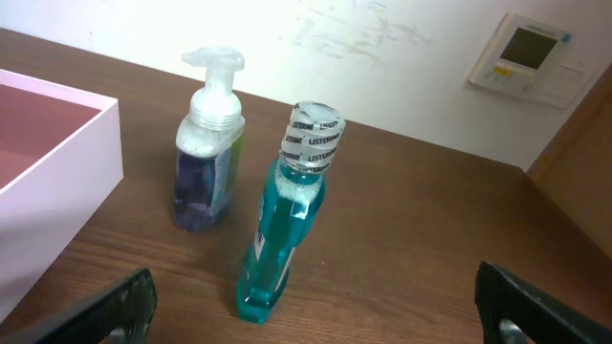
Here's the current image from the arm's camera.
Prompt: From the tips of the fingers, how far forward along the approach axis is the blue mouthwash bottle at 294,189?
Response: approximately 9.2 cm

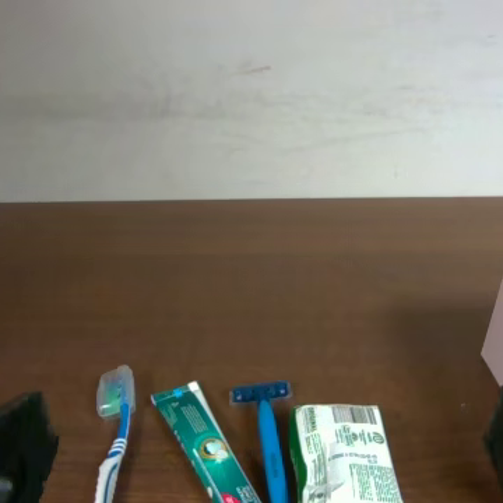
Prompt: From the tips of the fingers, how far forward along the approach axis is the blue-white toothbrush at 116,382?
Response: approximately 17.2 cm

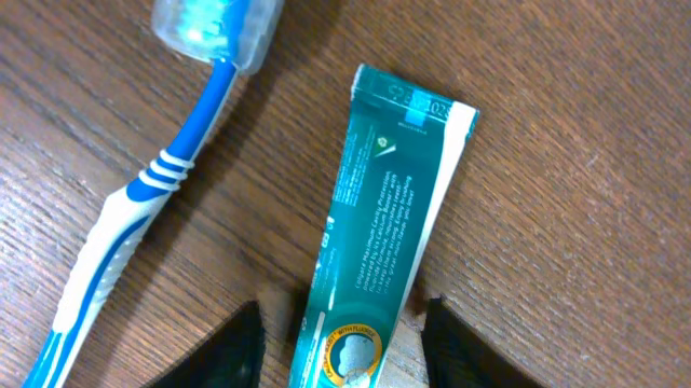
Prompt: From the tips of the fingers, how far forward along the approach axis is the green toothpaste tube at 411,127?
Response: approximately 1.7 cm

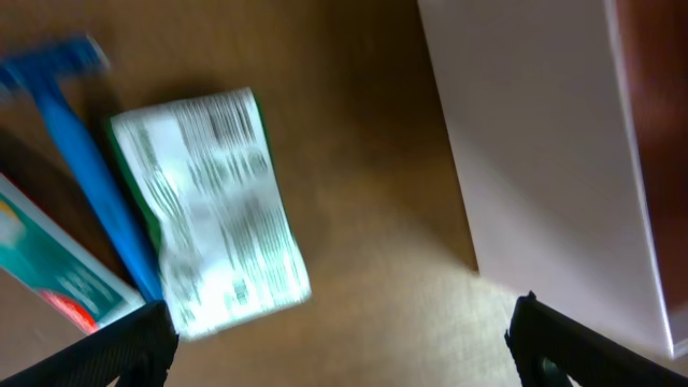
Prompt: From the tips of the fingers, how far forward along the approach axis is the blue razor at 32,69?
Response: approximately 6.6 cm

